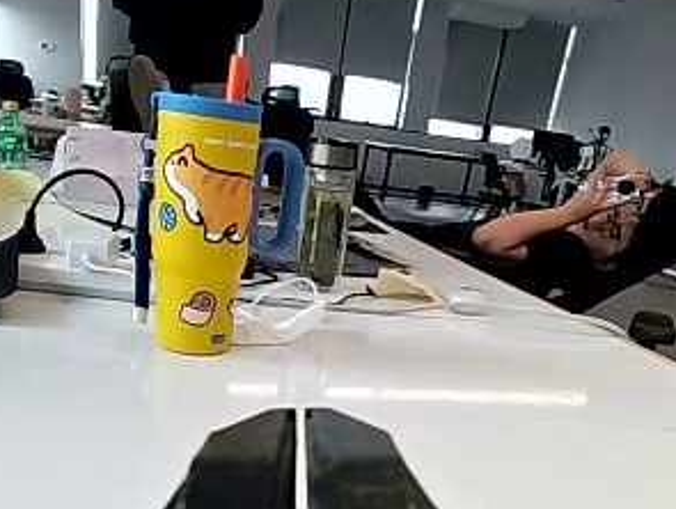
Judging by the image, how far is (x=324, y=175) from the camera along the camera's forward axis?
875 millimetres

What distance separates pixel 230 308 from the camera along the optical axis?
1.954ft

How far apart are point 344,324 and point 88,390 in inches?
13.26

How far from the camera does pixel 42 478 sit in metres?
0.346

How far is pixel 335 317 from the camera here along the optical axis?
781 millimetres

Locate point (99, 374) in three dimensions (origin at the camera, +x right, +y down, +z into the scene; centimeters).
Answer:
(-17.9, 8.9, 50.2)

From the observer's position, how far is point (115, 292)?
712 millimetres

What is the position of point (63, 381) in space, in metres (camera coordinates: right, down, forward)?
(-0.198, 0.090, 0.480)

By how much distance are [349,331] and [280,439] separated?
655 mm

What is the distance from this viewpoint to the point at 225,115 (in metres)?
0.554

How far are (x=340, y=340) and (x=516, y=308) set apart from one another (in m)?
0.350

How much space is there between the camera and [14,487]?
33.5 cm

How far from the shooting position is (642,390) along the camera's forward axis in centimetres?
66.1

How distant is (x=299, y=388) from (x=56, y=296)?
0.302 m

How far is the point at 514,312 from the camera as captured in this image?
3.012 feet

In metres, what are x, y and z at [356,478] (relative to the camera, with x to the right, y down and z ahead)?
(0.002, 0.024, 0.072)
